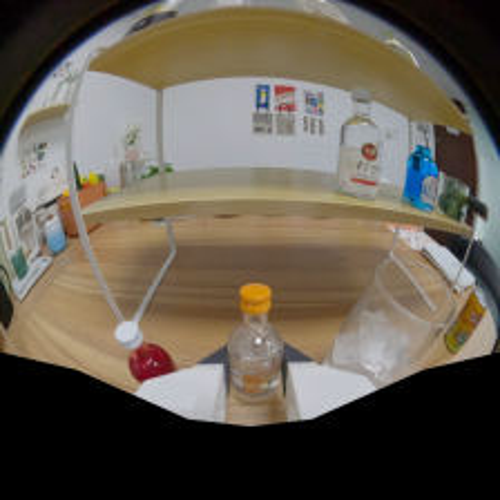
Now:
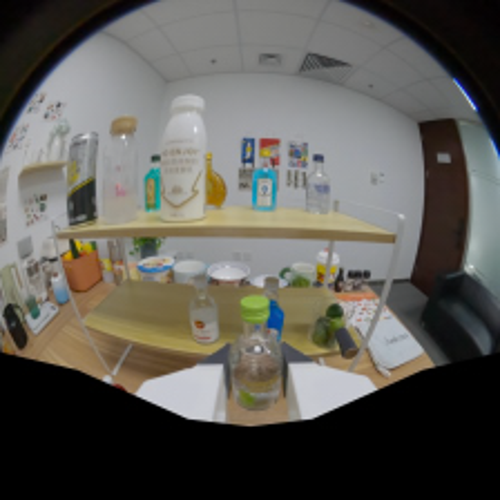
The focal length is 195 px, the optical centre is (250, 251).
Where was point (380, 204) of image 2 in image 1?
[395, 159]
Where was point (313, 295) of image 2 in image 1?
hidden
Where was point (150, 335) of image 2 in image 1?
[255, 192]
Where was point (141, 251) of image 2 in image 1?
hidden
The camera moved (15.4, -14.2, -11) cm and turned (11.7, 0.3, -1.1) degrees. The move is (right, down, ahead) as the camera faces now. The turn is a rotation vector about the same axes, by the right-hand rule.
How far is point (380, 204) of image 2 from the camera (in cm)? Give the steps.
Same point in image 1: (395, 159)
Lens distortion: too large to triangulate
Depth by eye ≈ 192.4 cm
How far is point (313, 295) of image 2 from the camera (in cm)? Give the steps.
Same point in image 1: hidden, so can't triangulate
Depth by eye ≈ 38.0 cm
